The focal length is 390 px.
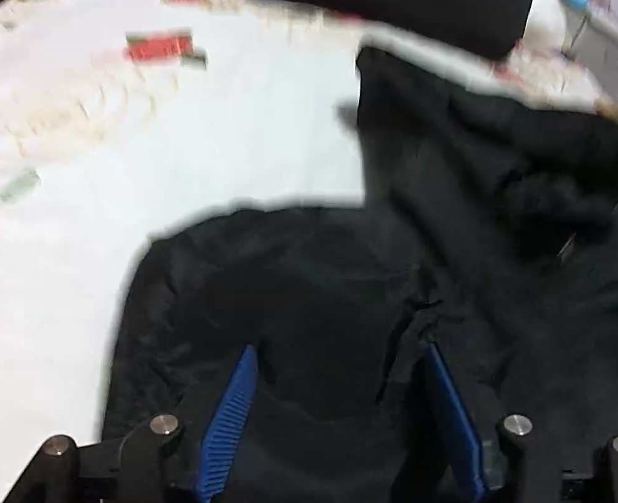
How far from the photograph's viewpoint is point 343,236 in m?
0.206

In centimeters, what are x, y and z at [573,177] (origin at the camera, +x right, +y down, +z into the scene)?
(24.9, -7.0, 29.7)

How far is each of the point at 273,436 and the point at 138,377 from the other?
0.193 feet

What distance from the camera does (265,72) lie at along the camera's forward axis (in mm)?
390

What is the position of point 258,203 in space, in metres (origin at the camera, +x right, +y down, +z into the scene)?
(-0.036, -0.033, 0.268)

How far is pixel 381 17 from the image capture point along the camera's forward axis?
56.2cm

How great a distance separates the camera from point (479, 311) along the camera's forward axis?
0.659ft

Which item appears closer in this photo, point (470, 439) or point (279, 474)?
point (470, 439)

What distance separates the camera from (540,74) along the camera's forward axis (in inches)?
26.96

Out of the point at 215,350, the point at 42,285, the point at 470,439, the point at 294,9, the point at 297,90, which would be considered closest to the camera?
the point at 470,439

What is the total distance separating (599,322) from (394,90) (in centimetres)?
24.0

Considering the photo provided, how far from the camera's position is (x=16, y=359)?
162 mm

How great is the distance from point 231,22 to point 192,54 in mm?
127

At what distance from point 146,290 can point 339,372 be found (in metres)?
0.091

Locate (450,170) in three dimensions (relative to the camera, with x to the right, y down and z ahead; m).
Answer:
(0.099, -0.057, 0.252)

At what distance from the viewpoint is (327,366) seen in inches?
5.80

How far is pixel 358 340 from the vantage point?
0.516 ft

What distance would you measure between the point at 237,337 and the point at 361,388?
53mm

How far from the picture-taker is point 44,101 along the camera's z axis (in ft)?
0.983

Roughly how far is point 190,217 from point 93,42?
13.66 inches

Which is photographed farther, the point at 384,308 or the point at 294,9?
the point at 294,9

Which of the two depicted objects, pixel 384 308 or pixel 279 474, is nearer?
pixel 279 474

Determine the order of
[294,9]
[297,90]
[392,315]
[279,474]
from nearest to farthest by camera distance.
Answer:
[279,474]
[392,315]
[297,90]
[294,9]
